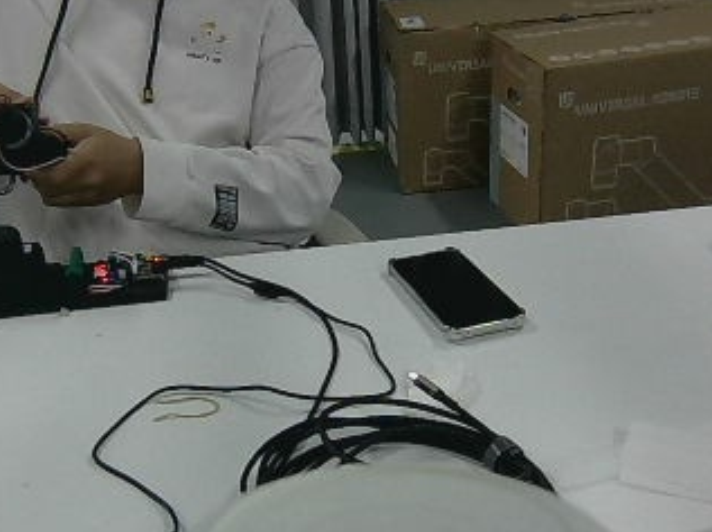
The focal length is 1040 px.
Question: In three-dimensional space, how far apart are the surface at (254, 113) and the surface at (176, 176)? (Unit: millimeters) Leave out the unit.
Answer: 177

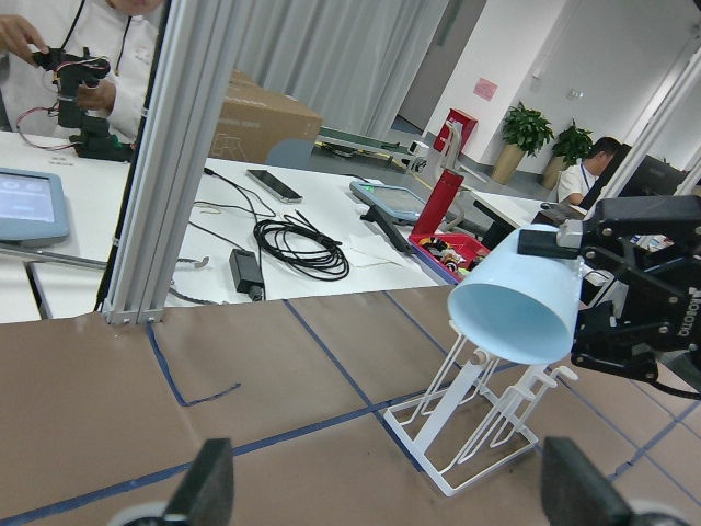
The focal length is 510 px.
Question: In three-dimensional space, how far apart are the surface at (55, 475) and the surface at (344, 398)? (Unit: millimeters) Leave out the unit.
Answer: 327

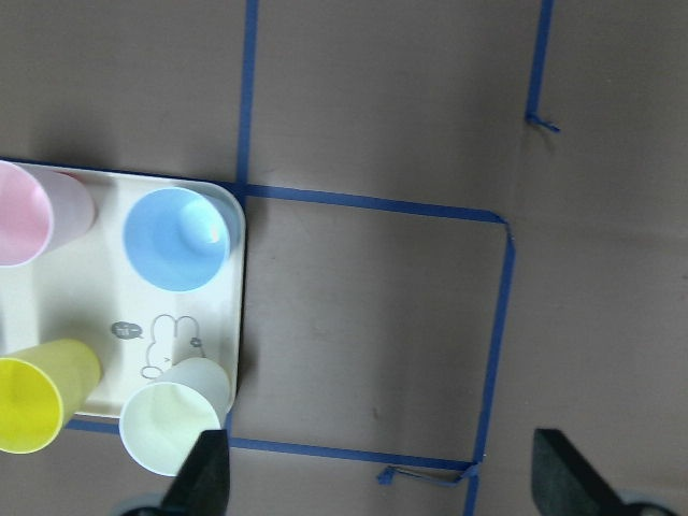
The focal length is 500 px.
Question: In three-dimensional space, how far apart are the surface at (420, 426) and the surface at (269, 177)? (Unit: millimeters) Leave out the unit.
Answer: 269

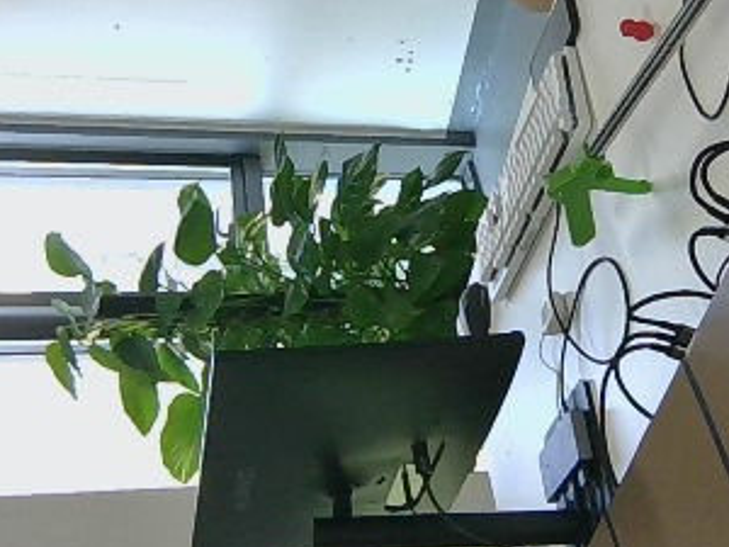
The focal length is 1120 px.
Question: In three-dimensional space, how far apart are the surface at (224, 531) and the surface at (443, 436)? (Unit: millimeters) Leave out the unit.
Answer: 287

